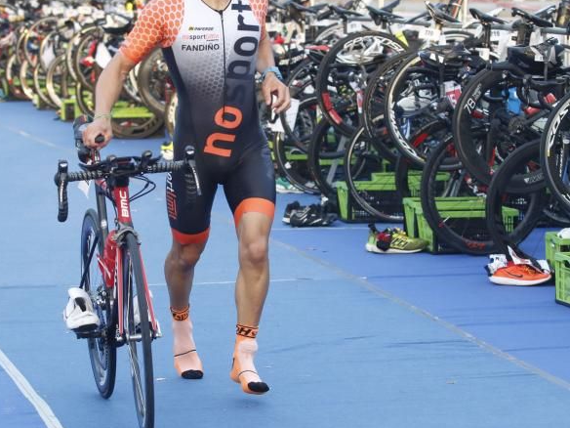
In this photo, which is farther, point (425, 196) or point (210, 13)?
point (425, 196)

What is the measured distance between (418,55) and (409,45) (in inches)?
47.3

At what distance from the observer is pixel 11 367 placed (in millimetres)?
7030

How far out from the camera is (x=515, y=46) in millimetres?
9411

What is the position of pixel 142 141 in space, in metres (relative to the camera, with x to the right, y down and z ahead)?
(-1.45, -0.74, 16.97)

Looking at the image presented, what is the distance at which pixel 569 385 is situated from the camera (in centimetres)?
670

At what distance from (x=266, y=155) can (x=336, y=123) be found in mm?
4745

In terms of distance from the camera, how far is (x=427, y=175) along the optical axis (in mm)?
9654

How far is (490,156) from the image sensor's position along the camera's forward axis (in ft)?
30.9

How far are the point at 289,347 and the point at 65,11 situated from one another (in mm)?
14260

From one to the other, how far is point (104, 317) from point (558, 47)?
13.0 ft

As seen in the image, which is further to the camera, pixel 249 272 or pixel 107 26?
pixel 107 26

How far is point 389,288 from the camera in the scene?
8871mm

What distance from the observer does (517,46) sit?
9.39 m

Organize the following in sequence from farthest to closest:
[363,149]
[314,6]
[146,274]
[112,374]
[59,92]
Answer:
1. [59,92]
2. [314,6]
3. [363,149]
4. [146,274]
5. [112,374]

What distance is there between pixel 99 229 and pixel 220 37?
0.88 metres

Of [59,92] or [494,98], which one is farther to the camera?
[59,92]

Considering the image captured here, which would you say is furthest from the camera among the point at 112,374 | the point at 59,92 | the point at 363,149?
the point at 59,92

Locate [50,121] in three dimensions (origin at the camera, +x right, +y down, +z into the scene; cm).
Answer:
(-273, -107, 1936)

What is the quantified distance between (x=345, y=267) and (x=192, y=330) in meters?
2.04

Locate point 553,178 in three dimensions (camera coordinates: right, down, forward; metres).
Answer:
(1.36, -0.18, 8.52)

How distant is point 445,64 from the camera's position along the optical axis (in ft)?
33.0

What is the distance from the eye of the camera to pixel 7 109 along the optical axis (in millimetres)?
21087
